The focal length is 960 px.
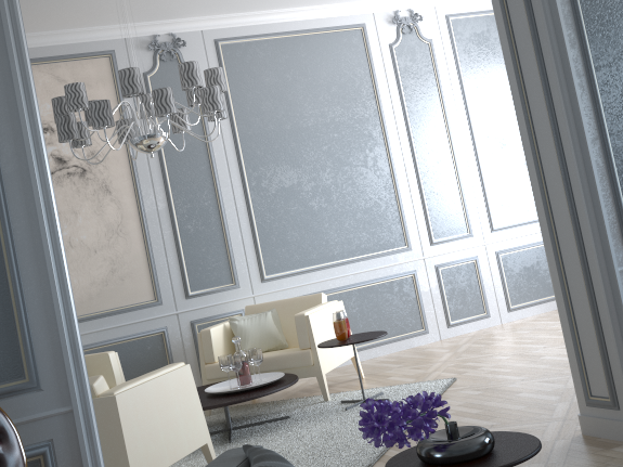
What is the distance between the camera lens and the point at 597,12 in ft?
12.7

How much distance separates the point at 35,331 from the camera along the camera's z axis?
289cm

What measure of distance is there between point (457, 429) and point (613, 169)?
5.50 ft

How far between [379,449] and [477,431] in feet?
6.40

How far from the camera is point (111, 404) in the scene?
3976 mm

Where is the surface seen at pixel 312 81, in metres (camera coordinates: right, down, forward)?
(0.01, -1.17, 7.38)

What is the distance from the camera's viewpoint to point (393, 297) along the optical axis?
7.52 meters

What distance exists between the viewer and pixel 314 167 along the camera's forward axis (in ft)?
24.1

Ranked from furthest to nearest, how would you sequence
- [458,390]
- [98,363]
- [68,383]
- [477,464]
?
[98,363]
[458,390]
[68,383]
[477,464]

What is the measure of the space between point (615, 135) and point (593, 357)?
89cm

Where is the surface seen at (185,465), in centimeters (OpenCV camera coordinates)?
(-63, 116, 490)

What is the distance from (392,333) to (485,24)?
2.74 meters

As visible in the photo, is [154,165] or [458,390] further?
[154,165]

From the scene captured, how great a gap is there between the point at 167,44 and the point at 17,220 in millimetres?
4234

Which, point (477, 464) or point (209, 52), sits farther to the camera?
point (209, 52)

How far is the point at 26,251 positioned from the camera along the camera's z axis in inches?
114

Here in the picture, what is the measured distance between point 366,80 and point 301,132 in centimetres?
73

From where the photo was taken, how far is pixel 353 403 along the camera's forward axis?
18.6 ft

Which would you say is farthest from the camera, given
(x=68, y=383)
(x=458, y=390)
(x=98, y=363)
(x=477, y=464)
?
(x=98, y=363)

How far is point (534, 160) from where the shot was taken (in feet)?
13.1

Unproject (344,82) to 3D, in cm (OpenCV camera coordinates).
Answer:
(26, -118, 749)

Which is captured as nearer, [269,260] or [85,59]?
[85,59]

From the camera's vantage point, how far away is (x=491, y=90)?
805 centimetres
